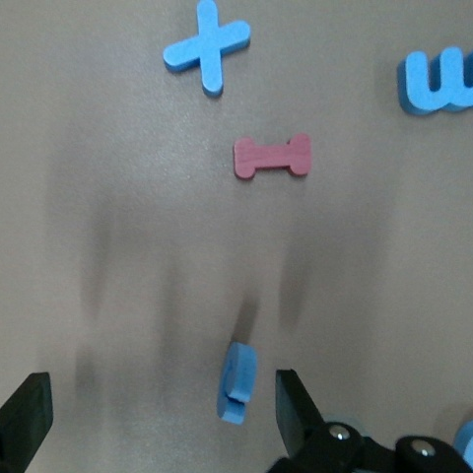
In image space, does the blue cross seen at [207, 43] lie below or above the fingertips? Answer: above
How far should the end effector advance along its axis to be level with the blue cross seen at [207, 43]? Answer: 0.011 m
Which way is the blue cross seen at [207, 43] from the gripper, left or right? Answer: right
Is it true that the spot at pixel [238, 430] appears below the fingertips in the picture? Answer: yes
